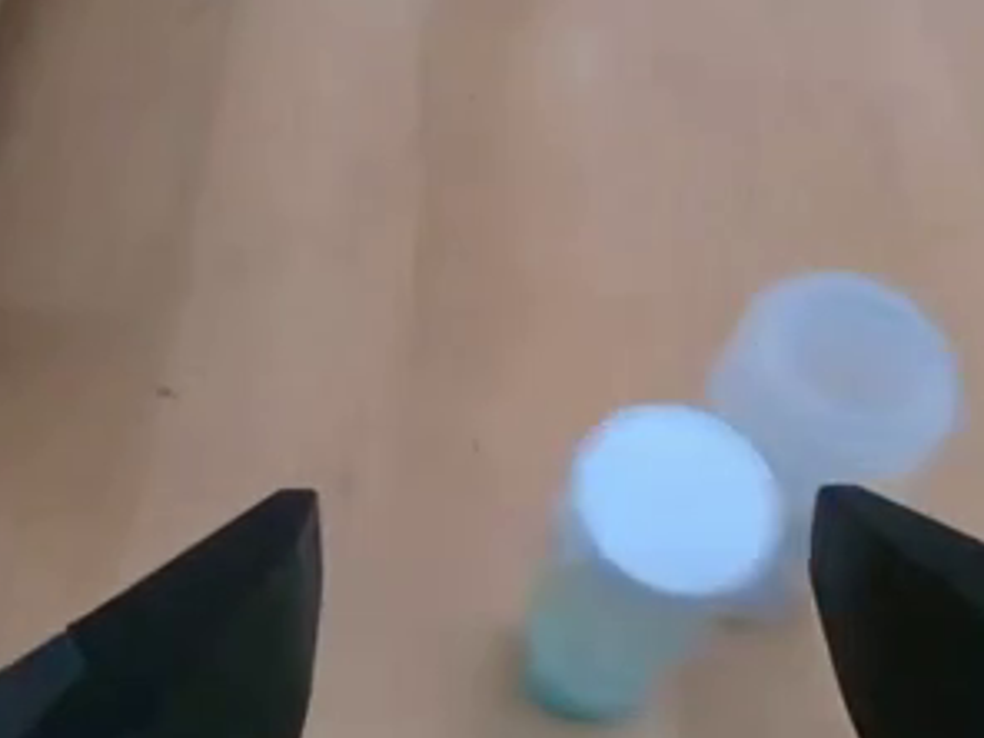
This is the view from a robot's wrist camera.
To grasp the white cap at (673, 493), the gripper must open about 3 cm.
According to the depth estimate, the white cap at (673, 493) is 13 cm from the camera.
